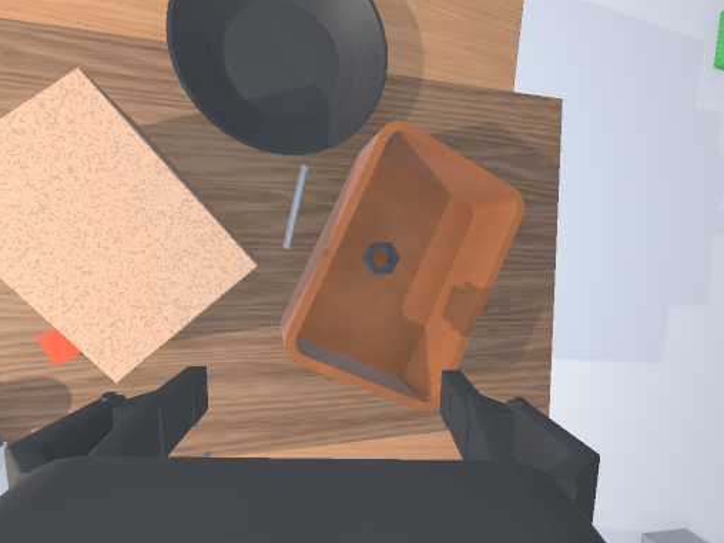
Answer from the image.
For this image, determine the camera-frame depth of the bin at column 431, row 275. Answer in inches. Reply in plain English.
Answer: It's 13.0 inches away.
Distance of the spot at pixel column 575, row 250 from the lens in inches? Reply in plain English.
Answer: It's roughly 48.4 inches from the lens.
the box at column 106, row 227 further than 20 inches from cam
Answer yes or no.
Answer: no
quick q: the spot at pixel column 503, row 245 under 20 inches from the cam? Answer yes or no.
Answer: yes
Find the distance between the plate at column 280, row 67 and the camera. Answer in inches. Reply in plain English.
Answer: Approximately 11.3 inches.
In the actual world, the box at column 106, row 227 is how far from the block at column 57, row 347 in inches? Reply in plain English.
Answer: It comes to 4.6 inches.
